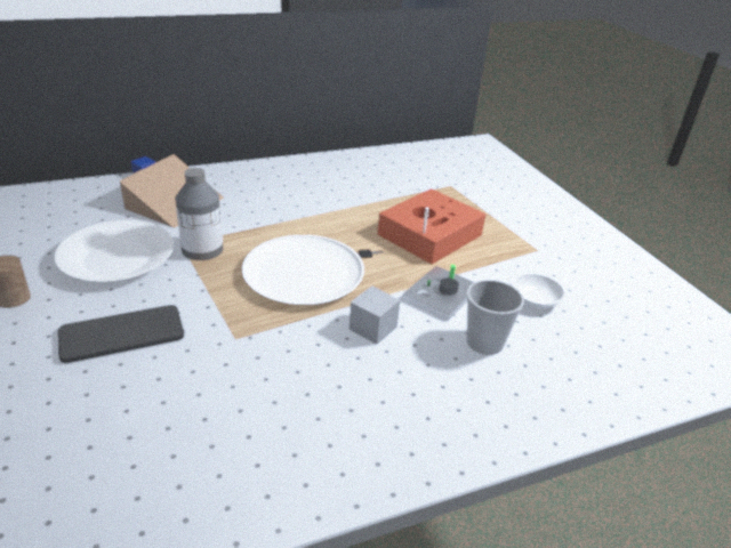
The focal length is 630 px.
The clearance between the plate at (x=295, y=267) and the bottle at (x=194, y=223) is 51 millimetres.
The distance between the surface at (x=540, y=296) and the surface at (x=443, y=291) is 154 millimetres.
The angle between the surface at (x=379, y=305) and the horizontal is 0°.
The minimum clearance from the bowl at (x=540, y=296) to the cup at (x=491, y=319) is 70 millimetres.
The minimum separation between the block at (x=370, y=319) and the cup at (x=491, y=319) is 89 millimetres.
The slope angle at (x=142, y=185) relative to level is 26°.
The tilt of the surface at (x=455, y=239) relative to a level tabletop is 89°.
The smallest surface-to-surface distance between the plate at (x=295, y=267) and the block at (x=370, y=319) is 41 millimetres.
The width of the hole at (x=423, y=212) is 41 millimetres.
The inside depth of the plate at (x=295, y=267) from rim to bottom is 11 millimetres.
